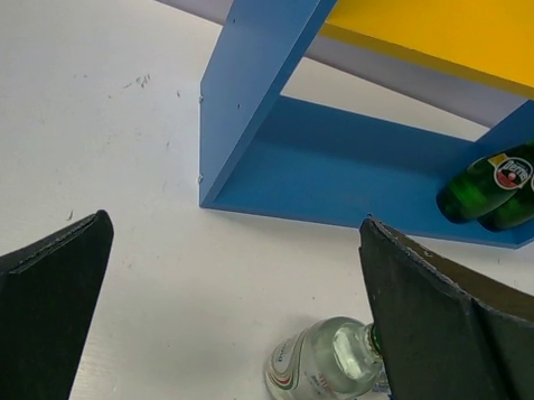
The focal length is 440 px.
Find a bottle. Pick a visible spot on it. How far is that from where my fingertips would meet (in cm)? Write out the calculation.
Where the fingertips would meet: at (233, 226), depth ~ 14.9 cm
Bottle: at (493, 179), depth ~ 56.8 cm
Ahead = object depth - fingertip depth = 56.8 - 14.9 = 41.9 cm
Right of the fingertips ~ 32.2 cm
Down from the fingertips ~ -1.1 cm
Total distance = sqrt(ahead**2 + right**2 + down**2) = sqrt(41.9**2 + 32.2**2 + (-1.1)**2) = 52.9 cm
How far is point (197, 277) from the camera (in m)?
0.460
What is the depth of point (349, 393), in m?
0.339
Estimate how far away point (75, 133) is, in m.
0.497
